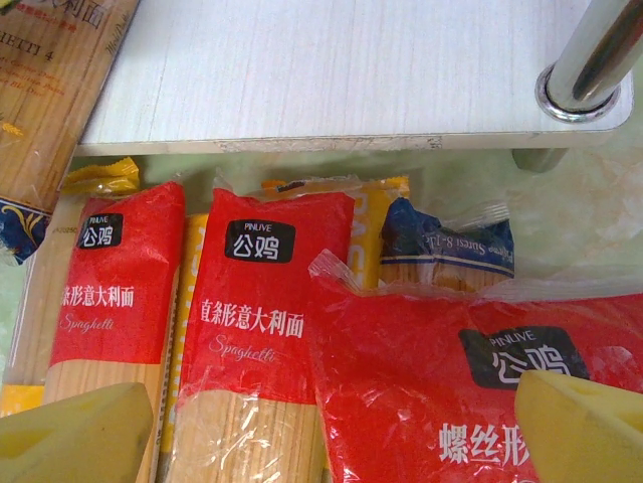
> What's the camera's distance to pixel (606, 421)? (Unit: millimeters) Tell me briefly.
From where the picture was taken, pixel (606, 421) is about 66 mm away.
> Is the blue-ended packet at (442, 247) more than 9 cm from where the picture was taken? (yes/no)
Yes
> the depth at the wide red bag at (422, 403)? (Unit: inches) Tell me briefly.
The wide red bag at (422, 403) appears at a camera distance of 5.4 in.
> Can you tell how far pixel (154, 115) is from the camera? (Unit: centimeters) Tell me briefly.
Pixel (154, 115) lies at roughly 22.2 cm from the camera.
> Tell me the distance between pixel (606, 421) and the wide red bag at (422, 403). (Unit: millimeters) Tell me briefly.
Pixel (606, 421) and the wide red bag at (422, 403) sit about 78 mm from each other.
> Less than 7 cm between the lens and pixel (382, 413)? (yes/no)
No
